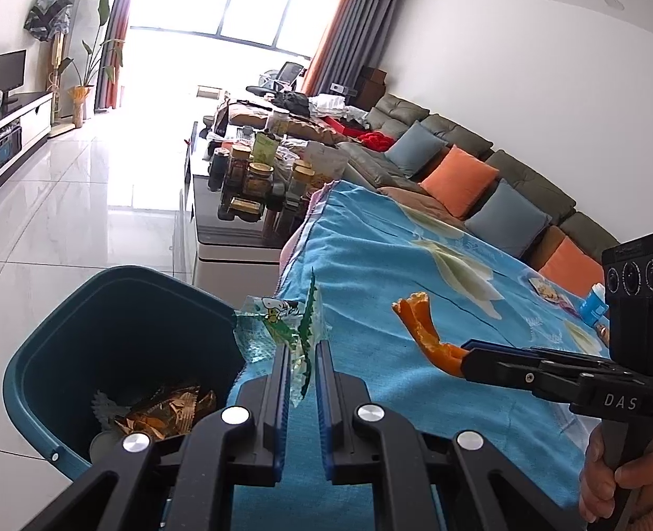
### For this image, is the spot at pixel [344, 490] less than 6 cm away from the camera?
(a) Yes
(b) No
(b) No

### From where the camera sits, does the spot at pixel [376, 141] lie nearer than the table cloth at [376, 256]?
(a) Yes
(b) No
(b) No

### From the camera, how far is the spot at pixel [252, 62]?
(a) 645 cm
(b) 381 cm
(b) 381 cm

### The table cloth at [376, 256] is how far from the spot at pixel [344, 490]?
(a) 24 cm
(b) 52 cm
(a) 24 cm

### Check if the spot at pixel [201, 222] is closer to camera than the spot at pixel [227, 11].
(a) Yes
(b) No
(a) Yes

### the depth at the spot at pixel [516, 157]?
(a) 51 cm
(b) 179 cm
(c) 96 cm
(b) 179 cm

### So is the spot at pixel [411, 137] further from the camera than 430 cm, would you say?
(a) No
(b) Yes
(a) No

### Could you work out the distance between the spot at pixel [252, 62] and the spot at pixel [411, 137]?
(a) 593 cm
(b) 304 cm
(b) 304 cm

